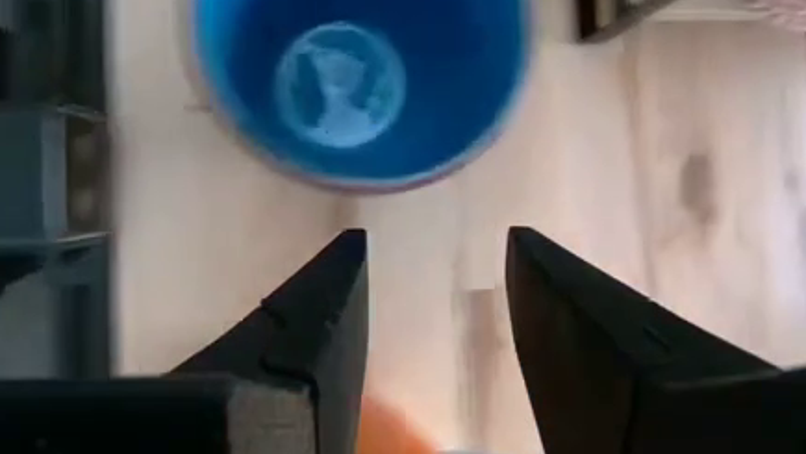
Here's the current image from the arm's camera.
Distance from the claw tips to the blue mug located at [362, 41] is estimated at 154 millimeters.
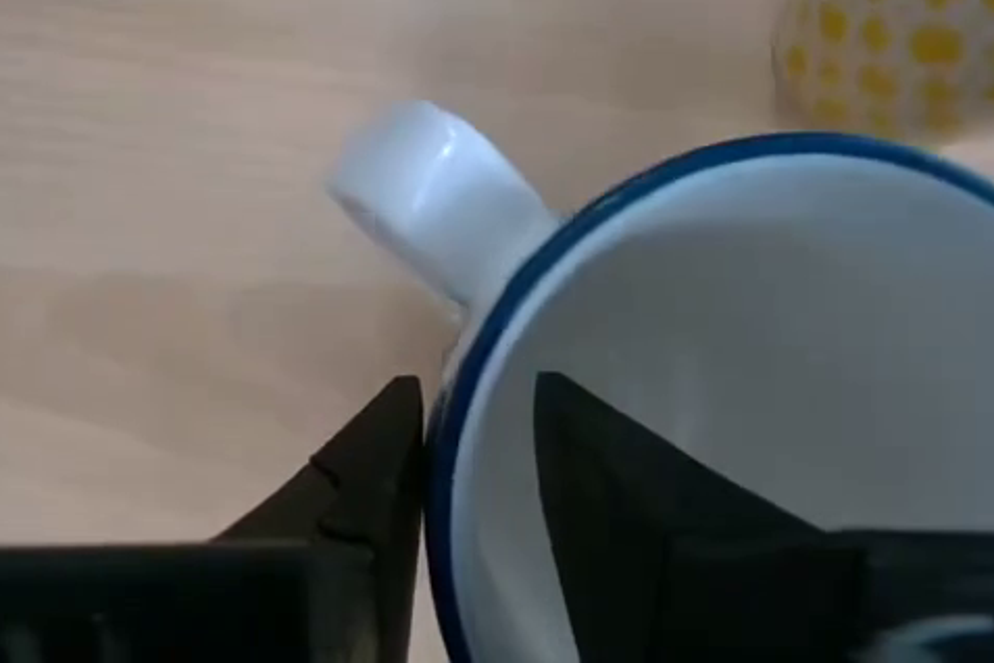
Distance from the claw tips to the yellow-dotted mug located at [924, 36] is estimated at 138 millimeters.
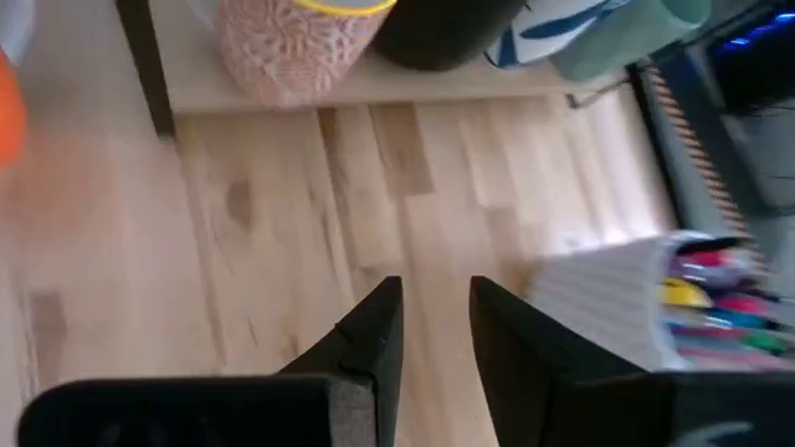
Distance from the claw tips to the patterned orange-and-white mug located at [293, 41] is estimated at 134 millimeters.
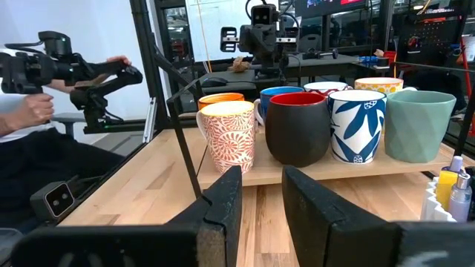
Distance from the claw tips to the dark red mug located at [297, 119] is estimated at 249 millimeters.
